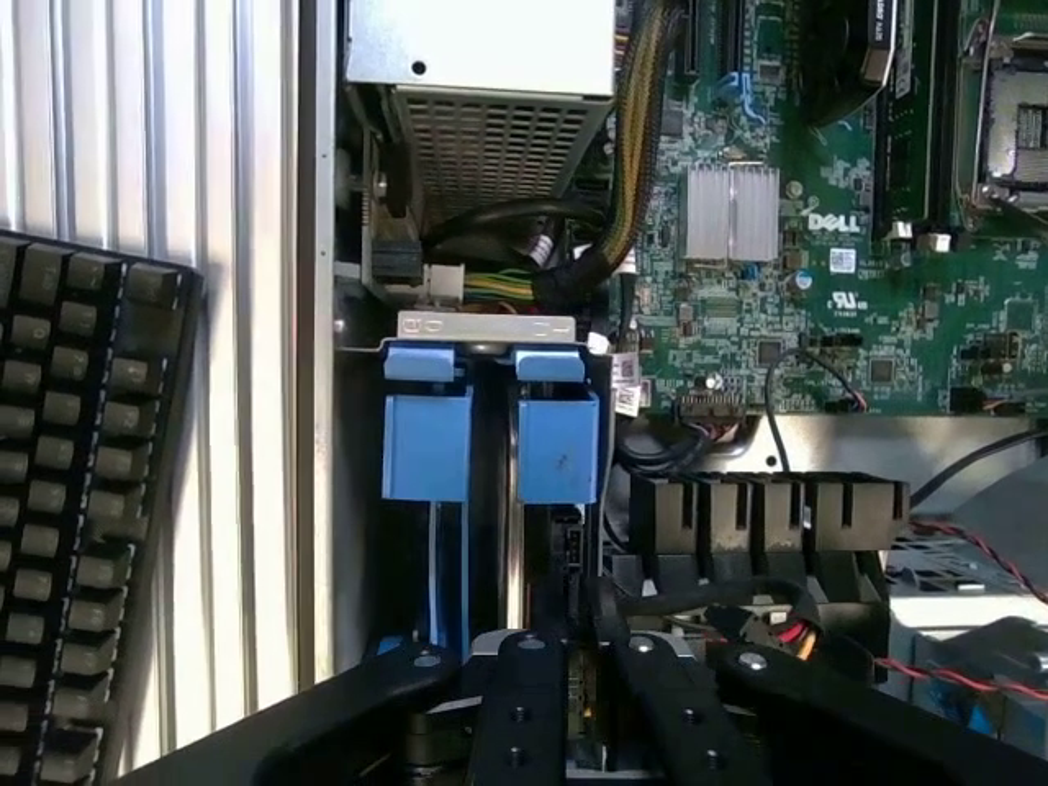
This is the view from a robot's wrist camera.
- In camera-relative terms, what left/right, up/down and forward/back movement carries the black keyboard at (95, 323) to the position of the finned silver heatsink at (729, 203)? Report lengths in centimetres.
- Right: 27.7 centimetres, up: 5.8 centimetres, forward: 2.6 centimetres.
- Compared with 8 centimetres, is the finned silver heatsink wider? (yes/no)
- No.
